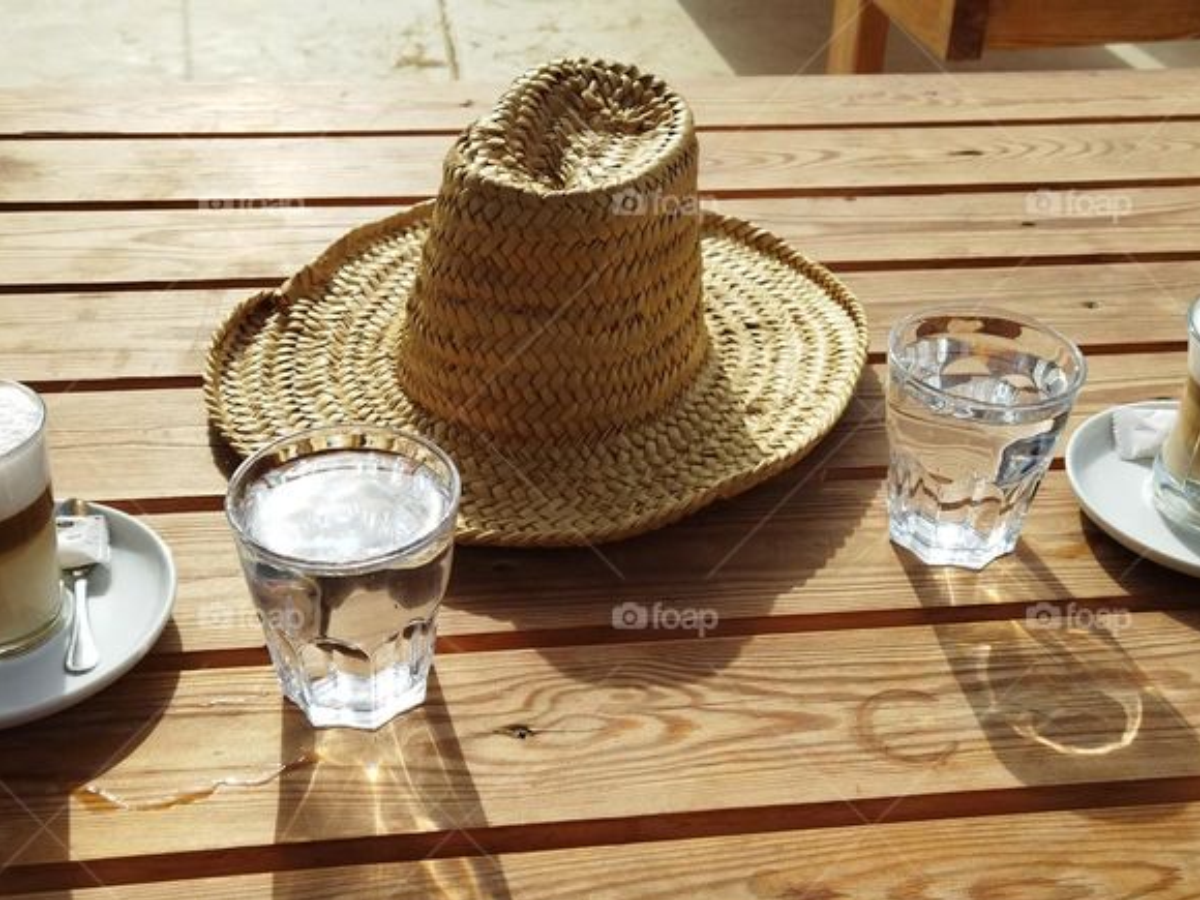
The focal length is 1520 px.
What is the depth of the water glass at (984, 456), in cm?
100.1
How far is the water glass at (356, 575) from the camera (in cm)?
85.0
